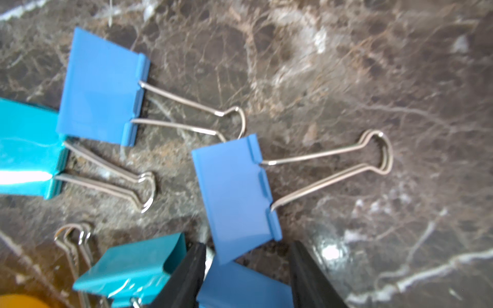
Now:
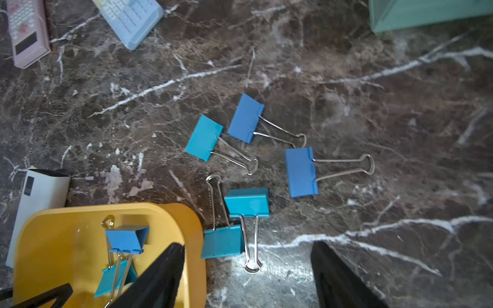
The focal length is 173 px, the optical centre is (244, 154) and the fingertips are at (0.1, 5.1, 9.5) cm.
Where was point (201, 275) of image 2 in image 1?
out of view
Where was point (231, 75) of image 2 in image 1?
[76, 4]
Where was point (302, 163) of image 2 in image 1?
[238, 173]
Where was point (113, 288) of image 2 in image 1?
out of view
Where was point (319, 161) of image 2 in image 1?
[276, 162]
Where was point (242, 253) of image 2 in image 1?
out of view
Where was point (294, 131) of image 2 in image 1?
[219, 105]
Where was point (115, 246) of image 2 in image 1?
out of view
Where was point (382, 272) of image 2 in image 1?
out of view
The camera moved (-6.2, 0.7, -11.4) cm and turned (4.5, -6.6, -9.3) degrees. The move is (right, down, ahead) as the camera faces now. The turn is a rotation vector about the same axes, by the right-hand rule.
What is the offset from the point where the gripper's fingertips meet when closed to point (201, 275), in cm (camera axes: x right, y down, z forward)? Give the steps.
Same point in image 1: out of view, so can't triangulate
Depth ≈ 20.7 cm
Right of the camera ≈ -5.2 cm
Down from the camera ≈ 13.5 cm
From the fingertips = (right, down, depth) - fingertips = (-5.2, 13.5, 20.7) - (0.1, 5.1, 9.5) = (-5.3, 8.4, 11.2) cm
Between the fingers? no
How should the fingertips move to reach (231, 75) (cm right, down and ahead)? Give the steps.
Same point in image 1: (76, 4)
Lens distortion: small
Without the rotation = (76, 4) rotated by (-4.5, 6.6, 9.3) degrees = (140, 18)
Parallax in x = 140 - 231 = -91 px
Pixels from centre = 140 - 244 = -104 px
Depth = (focal length * move right - pixels from centre * move ahead) / parallax = (173 * (-6.2) - (-104) * (-11.4)) / (-91) = (-1072.6 - 1185.6) / (-91) = -2258.2 / (-91) = 24.8 cm
Right of the camera ≈ -1.9 cm
Down from the camera ≈ -10.5 cm
From the fingertips = (right, down, depth) - fingertips = (-1.9, -10.5, 24.8) - (0.1, 5.1, 9.5) = (-2.0, -15.6, 15.3) cm
Between the fingers? no
